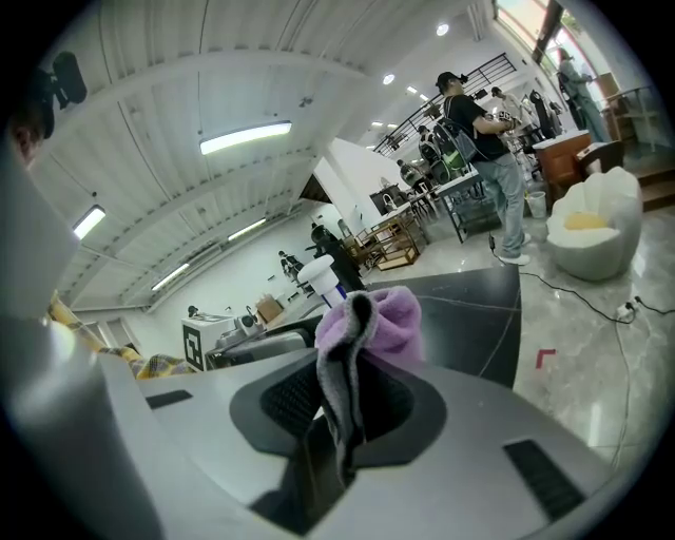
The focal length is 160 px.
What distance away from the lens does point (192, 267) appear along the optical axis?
12.380ft

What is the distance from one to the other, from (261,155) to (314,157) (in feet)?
4.074

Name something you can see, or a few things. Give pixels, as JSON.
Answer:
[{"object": "bunched purple cloth", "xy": [377, 322]}, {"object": "blue collar", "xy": [340, 291]}]

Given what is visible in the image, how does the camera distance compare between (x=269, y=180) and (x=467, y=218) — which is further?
(x=269, y=180)

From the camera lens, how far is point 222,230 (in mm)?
3501

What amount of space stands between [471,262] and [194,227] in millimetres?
4887

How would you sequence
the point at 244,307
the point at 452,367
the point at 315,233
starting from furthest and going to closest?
the point at 244,307, the point at 315,233, the point at 452,367

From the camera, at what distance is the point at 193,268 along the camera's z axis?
3.791 metres

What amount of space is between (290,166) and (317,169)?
2.317 ft

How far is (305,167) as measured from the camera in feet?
11.295

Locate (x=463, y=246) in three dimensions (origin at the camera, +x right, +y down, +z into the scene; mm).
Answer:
(1606, -321, 1780)

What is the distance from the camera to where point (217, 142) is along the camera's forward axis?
1210 mm

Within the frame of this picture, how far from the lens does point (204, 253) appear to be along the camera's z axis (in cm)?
382.7

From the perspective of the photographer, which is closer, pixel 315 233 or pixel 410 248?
pixel 315 233

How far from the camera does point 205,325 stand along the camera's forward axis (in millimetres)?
147

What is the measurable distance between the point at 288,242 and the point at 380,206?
311.3cm

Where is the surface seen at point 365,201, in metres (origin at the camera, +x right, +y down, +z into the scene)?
(0.483, -1.365, 2.998)

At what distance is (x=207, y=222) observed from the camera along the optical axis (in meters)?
2.929
